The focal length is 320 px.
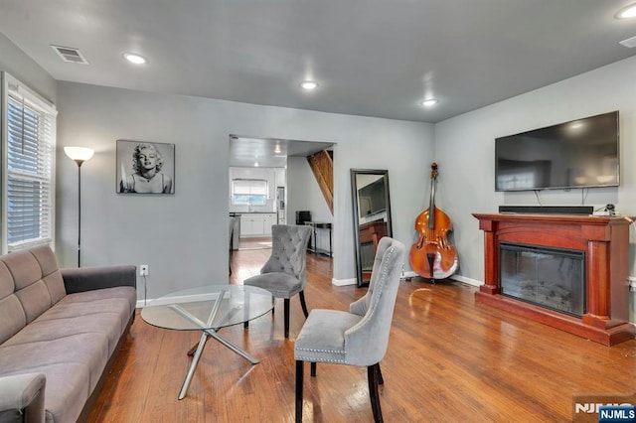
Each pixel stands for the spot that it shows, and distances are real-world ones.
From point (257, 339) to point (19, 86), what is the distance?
114 inches

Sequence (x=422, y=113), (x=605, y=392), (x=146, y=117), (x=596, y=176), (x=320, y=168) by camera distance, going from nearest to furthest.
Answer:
(x=605, y=392)
(x=596, y=176)
(x=146, y=117)
(x=422, y=113)
(x=320, y=168)

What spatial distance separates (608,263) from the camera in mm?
2750

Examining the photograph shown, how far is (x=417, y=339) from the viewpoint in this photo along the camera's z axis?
2816mm

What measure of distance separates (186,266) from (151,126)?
5.53ft

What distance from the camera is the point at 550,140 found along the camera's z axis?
11.3ft

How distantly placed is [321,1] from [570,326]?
11.2ft

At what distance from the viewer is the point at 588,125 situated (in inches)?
121

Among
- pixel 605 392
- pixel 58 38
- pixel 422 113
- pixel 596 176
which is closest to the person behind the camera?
pixel 605 392

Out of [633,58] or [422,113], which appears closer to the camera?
[633,58]

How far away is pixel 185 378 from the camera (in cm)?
214

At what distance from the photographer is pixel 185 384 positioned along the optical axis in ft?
6.59

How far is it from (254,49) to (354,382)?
2663 millimetres

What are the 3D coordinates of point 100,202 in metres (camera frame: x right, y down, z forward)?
(-2.39, -0.10, 3.51)

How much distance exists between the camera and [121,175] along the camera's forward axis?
11.7ft

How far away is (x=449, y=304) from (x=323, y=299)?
1.51 meters

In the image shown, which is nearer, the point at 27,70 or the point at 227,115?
the point at 27,70

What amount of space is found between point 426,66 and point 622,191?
214cm

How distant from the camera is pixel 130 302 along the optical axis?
8.70 ft

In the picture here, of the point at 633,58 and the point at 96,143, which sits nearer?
the point at 633,58

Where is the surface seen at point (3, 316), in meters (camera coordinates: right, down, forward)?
(-1.79, 0.60, 1.81)

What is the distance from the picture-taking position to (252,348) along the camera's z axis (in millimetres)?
2650

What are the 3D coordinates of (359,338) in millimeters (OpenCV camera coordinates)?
(218, 668, 1680)
